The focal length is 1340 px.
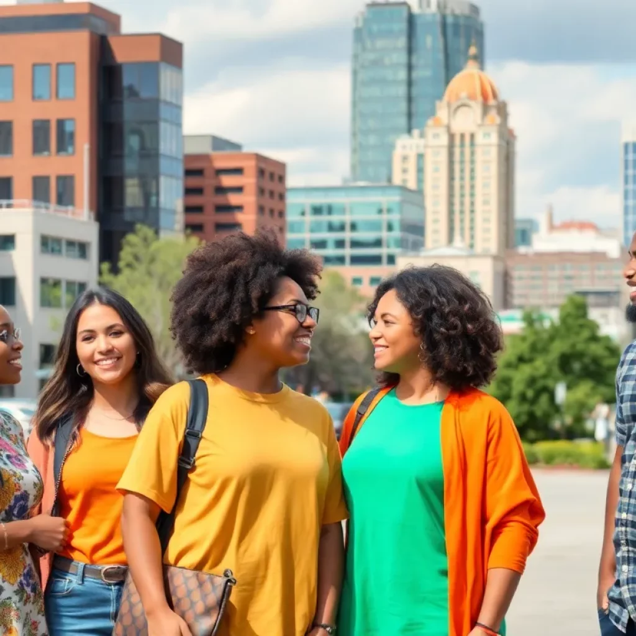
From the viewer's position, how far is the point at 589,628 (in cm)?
985

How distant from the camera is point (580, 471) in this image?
101ft

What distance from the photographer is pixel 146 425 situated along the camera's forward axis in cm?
417

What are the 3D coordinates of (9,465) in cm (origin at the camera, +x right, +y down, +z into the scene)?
(-102, 49, 444)

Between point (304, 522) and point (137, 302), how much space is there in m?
59.1

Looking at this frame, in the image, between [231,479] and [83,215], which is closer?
[231,479]

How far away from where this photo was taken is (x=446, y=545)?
4.30 m

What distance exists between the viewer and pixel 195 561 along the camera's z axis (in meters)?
4.13

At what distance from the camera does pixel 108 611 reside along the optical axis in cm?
454

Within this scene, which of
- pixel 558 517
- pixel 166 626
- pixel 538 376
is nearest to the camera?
pixel 166 626

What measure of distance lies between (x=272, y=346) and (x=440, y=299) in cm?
59

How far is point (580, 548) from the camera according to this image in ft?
49.4

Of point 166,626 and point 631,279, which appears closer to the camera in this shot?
point 166,626

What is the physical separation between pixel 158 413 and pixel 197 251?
2.06 ft

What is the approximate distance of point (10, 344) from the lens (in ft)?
15.5

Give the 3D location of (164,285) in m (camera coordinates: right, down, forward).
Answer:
(-7.44, -1.58, 64.75)

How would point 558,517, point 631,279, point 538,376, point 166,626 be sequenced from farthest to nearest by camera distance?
point 538,376 → point 558,517 → point 631,279 → point 166,626

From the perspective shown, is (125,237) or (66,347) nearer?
(66,347)

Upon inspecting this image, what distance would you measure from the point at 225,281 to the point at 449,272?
80 centimetres

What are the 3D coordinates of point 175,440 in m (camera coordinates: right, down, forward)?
(-0.44, 0.38, 4.14)

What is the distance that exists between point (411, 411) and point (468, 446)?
0.85 ft

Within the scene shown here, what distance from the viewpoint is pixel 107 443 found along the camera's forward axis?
15.6 feet

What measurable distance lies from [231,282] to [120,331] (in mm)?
668
